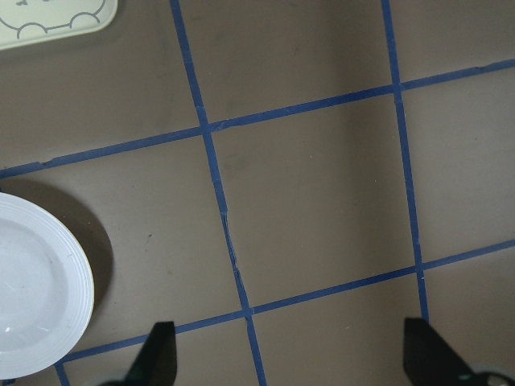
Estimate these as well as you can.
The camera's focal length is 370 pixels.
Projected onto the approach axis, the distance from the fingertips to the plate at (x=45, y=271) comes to 27.2 cm.
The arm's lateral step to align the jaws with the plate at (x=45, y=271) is 26.4 cm to the left.
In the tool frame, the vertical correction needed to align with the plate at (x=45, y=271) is 6.5 cm down.
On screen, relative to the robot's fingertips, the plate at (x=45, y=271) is higher.
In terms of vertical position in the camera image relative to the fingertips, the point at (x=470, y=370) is further down.
